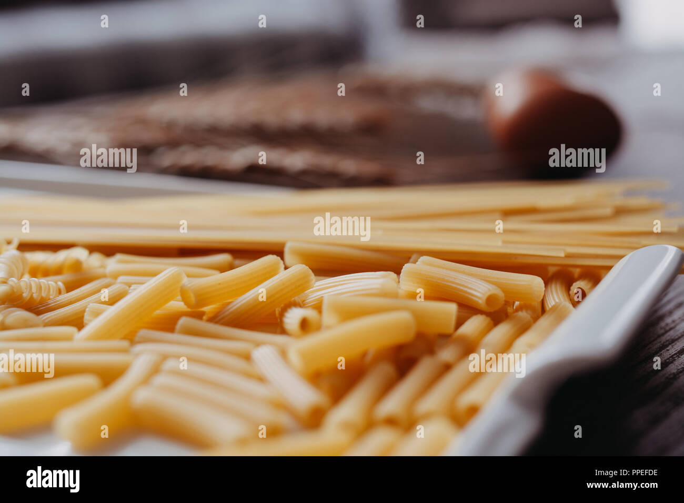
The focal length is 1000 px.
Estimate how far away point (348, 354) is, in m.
0.256
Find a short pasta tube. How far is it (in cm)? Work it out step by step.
Location: (451, 287)
Endpoints: (401, 273), (503, 300)
Span in pixels = √((503 - 401)² + (300 - 273)²) = 106 px
True span ≈ 3.0 cm
Depth = focal length · true span / span in pixels = 1000 · 3.0 / 106 = 28.3 cm
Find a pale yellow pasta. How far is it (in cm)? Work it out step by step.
Location: (291, 445)
Endpoints: (202, 453), (353, 439)
Span in pixels = √((353 - 202)² + (453 - 439)²) = 152 px
True span ≈ 3.5 cm
Depth = focal length · true span / span in pixels = 1000 · 3.5 / 152 = 23.0 cm
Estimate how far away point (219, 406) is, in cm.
24.1
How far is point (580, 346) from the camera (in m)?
0.224
